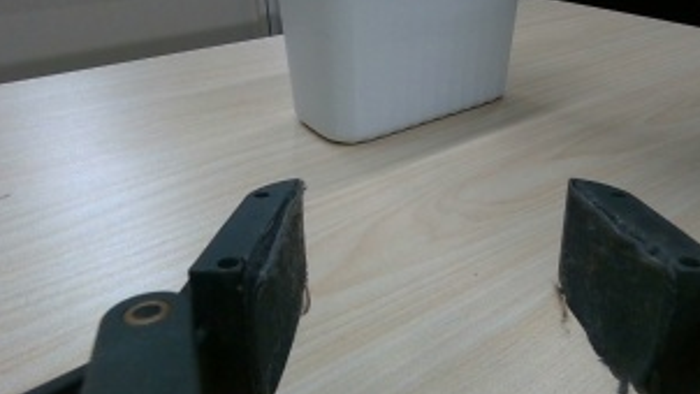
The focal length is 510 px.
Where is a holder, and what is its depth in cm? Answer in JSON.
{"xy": [402, 24], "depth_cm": 27.0}
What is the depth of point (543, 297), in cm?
18.7
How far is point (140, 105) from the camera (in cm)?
34.7
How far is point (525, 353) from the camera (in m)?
0.16
